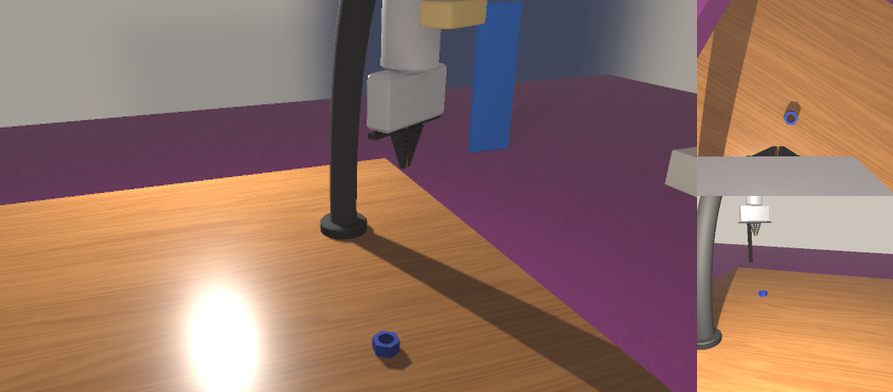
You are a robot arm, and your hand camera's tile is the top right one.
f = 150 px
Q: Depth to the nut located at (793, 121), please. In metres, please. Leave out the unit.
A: 0.391
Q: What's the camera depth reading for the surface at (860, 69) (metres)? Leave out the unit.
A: 0.409
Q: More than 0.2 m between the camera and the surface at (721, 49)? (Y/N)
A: Y
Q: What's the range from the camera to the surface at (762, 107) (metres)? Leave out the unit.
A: 0.399
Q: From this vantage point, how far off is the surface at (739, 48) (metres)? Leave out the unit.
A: 0.389
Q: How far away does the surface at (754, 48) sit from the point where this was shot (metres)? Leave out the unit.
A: 0.392
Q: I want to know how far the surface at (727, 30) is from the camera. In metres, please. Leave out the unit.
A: 0.386
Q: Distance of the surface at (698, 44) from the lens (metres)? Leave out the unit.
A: 1.016
